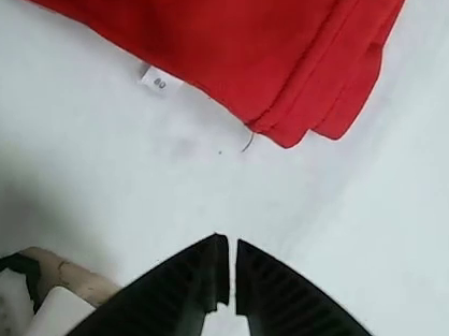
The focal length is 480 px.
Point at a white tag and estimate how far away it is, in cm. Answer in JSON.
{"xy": [164, 84], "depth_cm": 19.7}
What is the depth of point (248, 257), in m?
0.13
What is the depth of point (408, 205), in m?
0.22
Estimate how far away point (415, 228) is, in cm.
22.7
